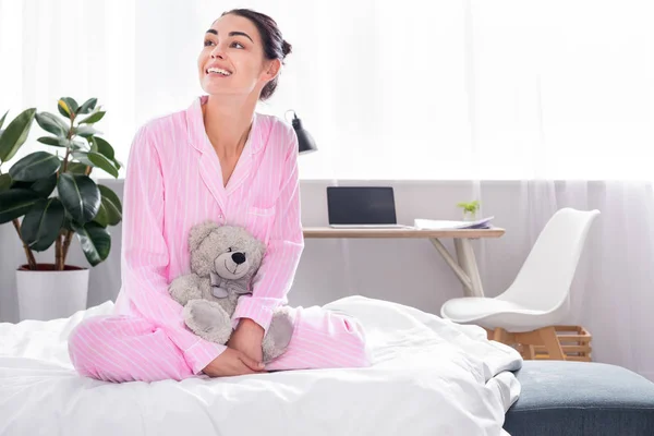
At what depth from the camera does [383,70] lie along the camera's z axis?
11.9 feet

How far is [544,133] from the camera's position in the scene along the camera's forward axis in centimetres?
359

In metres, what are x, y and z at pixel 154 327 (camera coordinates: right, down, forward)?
(-0.32, 0.21, 1.42)

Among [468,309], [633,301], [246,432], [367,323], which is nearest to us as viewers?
[246,432]

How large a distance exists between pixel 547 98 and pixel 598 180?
460 millimetres

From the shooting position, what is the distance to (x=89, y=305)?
3529 millimetres

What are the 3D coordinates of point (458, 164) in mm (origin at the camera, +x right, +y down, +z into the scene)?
(638, -262, 3660)

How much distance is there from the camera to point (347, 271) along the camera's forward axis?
360cm

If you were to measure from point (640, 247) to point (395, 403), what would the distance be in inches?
107

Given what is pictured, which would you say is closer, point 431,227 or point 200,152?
point 200,152

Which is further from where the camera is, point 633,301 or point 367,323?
point 633,301

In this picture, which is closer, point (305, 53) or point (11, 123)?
point (11, 123)

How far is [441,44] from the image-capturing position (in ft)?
12.0

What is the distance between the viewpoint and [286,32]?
363 centimetres

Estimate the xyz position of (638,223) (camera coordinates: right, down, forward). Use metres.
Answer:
(1.46, 0.03, 3.54)

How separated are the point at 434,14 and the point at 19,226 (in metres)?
2.13

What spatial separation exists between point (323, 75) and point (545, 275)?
1414 mm

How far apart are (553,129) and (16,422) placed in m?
3.02

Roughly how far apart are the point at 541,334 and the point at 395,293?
1.00 m

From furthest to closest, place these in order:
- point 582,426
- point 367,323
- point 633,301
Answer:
1. point 633,301
2. point 367,323
3. point 582,426

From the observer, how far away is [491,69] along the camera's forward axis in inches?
143

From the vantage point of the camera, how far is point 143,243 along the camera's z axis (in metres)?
1.48

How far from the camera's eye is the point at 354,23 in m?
3.64
